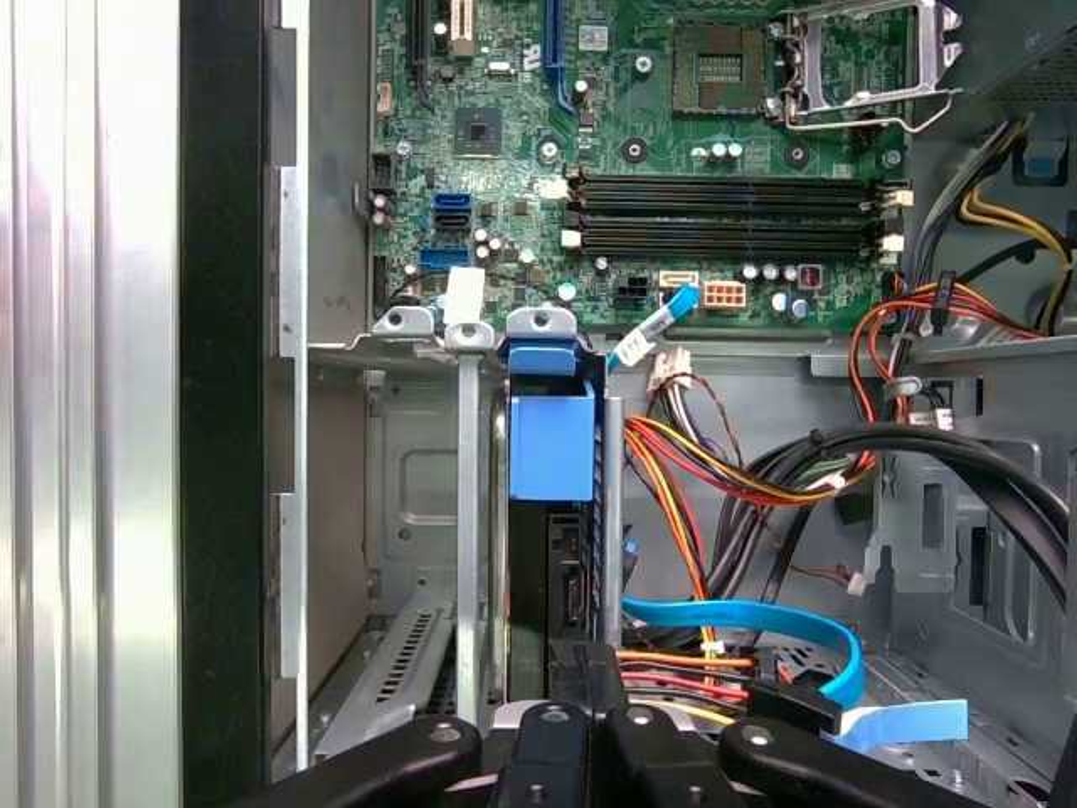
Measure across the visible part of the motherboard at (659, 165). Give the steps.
Real span ≈ 24.3 cm
Opposite edges: (371, 165), (901, 165)
Span in pixels = 901 − 371 = 530 px
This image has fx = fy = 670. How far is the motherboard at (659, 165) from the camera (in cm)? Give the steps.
Depth = focal length × real span ÷ span in pixels = 670 × 24.3 ÷ 530 = 30.7 cm
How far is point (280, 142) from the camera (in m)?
0.154
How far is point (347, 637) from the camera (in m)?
0.266
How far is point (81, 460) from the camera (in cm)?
32.5
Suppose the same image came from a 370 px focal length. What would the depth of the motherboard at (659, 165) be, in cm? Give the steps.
Depth = focal length × real span ÷ span in pixels = 370 × 24.3 ÷ 530 = 17.0 cm
